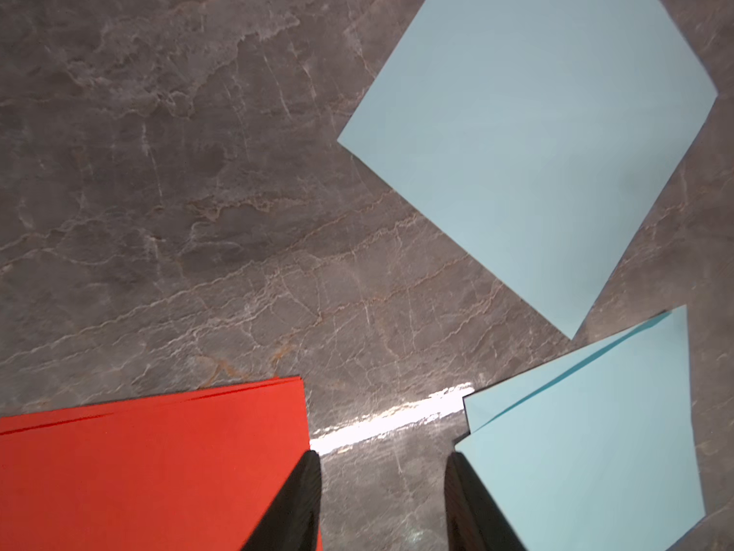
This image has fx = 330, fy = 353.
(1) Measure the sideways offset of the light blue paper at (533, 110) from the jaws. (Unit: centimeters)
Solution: Roughly 8.9 cm right.
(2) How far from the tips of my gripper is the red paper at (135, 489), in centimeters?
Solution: My estimate: 14.3 cm.
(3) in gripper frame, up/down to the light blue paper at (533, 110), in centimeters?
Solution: A correction of 8.8 cm up.
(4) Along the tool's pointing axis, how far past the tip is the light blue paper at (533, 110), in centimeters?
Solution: 14.6 cm more.
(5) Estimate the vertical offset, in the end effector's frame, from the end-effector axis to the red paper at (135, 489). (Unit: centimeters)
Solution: Move the gripper 6.8 cm down.
